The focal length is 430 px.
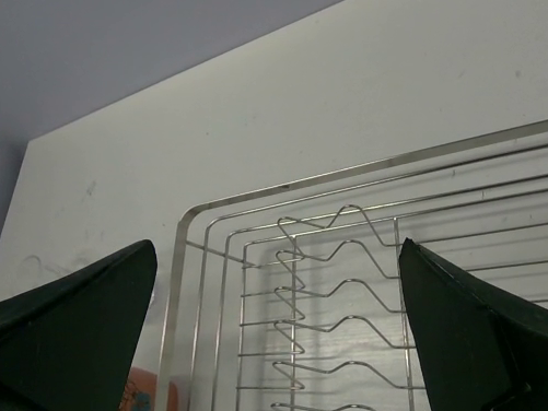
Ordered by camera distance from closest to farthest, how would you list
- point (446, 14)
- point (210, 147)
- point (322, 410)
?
point (322, 410)
point (446, 14)
point (210, 147)

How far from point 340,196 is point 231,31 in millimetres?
325

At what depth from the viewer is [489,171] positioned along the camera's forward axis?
1.294 feet

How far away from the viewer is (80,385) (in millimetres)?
101

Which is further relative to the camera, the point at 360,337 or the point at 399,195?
the point at 399,195

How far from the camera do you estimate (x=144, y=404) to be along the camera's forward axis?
0.434 m

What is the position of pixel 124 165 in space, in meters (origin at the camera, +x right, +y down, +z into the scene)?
(-0.243, -0.065, 0.706)

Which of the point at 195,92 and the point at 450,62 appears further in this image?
the point at 195,92

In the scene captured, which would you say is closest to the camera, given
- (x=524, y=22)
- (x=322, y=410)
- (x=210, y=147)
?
(x=322, y=410)

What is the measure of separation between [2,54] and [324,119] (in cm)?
53.5

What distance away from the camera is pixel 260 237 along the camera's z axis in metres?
0.507

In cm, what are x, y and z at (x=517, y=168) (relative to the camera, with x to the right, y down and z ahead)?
(22.3, -3.3, 38.1)

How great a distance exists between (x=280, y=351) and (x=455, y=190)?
0.773 feet

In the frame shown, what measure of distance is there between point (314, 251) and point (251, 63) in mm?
321

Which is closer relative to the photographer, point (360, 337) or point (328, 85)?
point (360, 337)

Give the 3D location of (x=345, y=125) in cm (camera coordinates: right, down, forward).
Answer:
(8.4, -9.5, 50.2)

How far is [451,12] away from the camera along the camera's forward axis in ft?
1.577

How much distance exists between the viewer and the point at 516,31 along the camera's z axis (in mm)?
430

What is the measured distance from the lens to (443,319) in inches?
4.14

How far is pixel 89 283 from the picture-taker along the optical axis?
0.106 meters

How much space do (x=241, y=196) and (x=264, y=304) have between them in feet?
0.416

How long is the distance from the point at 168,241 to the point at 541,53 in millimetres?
485

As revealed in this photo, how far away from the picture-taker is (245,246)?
50.7cm
